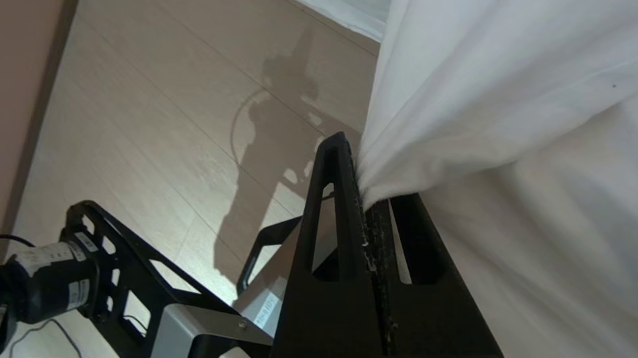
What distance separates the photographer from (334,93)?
903mm

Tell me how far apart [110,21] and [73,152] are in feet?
1.730

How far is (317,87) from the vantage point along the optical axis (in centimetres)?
92.9

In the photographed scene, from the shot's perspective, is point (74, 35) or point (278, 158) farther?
point (74, 35)

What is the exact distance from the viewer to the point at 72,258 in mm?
516

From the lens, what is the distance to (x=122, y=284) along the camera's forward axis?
0.516 metres

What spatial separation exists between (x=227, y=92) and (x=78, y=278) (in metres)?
0.679

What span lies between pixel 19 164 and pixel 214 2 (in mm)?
1190

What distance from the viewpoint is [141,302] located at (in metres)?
0.524

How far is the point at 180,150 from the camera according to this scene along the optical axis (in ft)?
4.063

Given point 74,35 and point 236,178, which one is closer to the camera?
point 236,178

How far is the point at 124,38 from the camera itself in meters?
1.347

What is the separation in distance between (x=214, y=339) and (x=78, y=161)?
1.425 metres

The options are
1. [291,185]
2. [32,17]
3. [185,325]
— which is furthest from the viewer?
[32,17]

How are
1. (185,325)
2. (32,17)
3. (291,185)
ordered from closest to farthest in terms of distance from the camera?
1. (185,325)
2. (291,185)
3. (32,17)

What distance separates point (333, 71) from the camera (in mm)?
901

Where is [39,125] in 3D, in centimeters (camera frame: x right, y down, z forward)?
(-109.4, -21.0, 169.1)

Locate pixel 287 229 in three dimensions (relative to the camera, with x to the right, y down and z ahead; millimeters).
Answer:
(-53, 84, 723)

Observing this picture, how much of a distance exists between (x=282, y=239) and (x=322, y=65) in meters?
0.399

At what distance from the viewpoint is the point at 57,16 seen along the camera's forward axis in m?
1.471

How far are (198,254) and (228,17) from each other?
65.2cm

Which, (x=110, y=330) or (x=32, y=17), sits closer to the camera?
(x=110, y=330)

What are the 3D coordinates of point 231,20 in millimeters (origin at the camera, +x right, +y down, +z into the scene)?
(-219, -395, 1068)
